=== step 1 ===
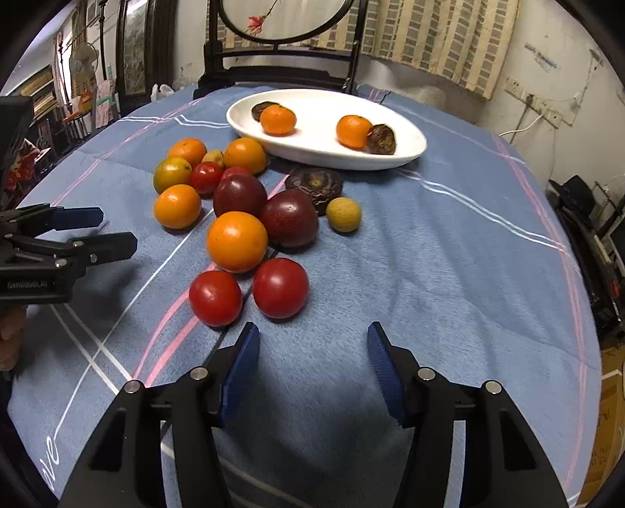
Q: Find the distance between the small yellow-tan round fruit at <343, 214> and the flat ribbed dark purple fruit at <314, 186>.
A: Measured point to point, the small yellow-tan round fruit at <343, 214> and the flat ribbed dark purple fruit at <314, 186> are 0.036 meters apart.
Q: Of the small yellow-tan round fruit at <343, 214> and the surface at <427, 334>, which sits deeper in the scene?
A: Of the small yellow-tan round fruit at <343, 214> and the surface at <427, 334>, the one with the larger depth is the small yellow-tan round fruit at <343, 214>.
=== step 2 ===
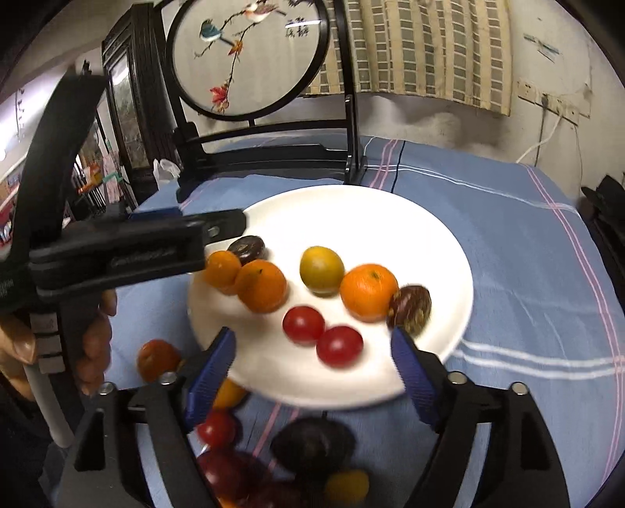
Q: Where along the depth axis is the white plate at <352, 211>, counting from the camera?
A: Seen from the camera, the white plate at <352, 211> lies at a depth of 0.280 meters.
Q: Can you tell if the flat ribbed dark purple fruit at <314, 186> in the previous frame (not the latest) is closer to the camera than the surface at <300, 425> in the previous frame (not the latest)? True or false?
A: False
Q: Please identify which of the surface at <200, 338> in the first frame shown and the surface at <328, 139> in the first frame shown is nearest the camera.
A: Weighing the surface at <200, 338> in the first frame shown against the surface at <328, 139> in the first frame shown for camera distance, the nearer is the surface at <200, 338> in the first frame shown.
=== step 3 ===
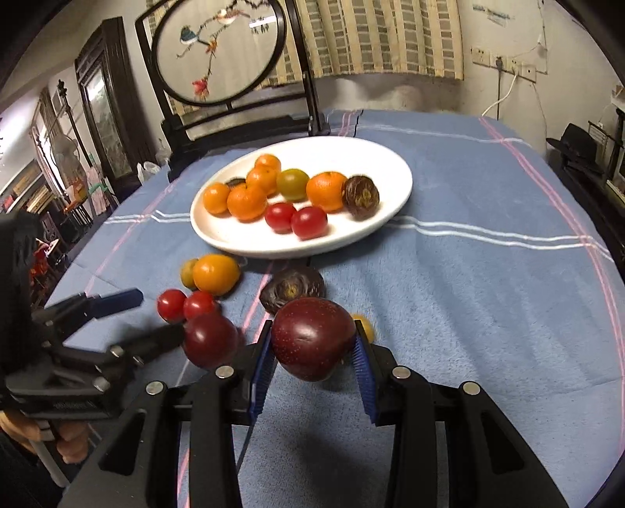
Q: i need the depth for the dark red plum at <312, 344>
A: The dark red plum at <312, 344> is at a depth of 0.093 meters.
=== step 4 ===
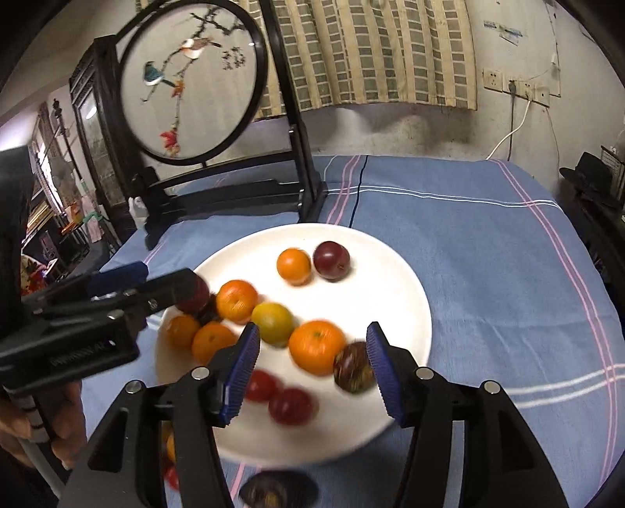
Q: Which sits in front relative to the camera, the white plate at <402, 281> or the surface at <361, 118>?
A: Measured from the camera, the closer of the white plate at <402, 281> and the surface at <361, 118> is the white plate at <402, 281>.
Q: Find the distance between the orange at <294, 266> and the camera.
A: The orange at <294, 266> is at a depth of 0.240 meters.
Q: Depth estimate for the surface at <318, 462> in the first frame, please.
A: In camera coordinates, the surface at <318, 462> in the first frame has a depth of 0.087 meters.
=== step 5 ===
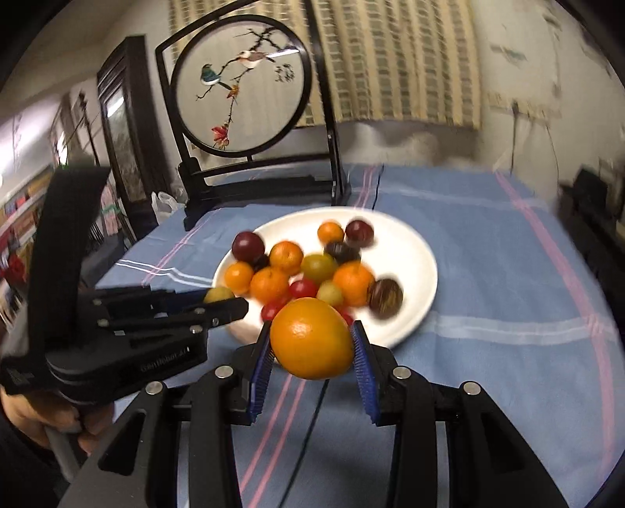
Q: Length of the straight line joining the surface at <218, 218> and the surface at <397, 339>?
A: The vector from the surface at <218, 218> to the surface at <397, 339> has a length of 0.438 meters.
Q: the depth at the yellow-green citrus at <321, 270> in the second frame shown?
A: The z-distance from the camera to the yellow-green citrus at <321, 270> in the second frame shown is 0.197 meters.
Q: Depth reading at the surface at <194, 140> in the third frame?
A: From where the picture was taken, the surface at <194, 140> in the third frame is about 0.458 meters away.
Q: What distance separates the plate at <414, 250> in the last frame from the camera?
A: The camera depth at the plate at <414, 250> in the last frame is 0.274 meters.
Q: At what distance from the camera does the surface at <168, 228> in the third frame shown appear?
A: From where the picture was taken, the surface at <168, 228> in the third frame shown is about 0.304 meters away.
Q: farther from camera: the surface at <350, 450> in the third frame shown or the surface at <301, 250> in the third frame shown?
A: Of the surface at <350, 450> in the third frame shown and the surface at <301, 250> in the third frame shown, the one with the larger depth is the surface at <301, 250> in the third frame shown.
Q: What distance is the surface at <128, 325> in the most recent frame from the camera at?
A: The camera sees the surface at <128, 325> in the most recent frame at a depth of 0.093 meters.
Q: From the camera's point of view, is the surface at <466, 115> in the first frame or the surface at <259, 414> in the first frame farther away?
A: Given the surface at <259, 414> in the first frame and the surface at <466, 115> in the first frame, the farther one from the lens is the surface at <466, 115> in the first frame.
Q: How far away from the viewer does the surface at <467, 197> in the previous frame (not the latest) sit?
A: Relative to the camera, the surface at <467, 197> in the previous frame (not the latest) sits at a depth of 0.327 meters.
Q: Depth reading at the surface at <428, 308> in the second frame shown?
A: The range from the camera to the surface at <428, 308> in the second frame shown is 0.162 meters.
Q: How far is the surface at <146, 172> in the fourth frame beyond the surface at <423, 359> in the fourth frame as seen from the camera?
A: Along the optical axis, the surface at <146, 172> in the fourth frame is offset behind the surface at <423, 359> in the fourth frame by 0.231 meters.
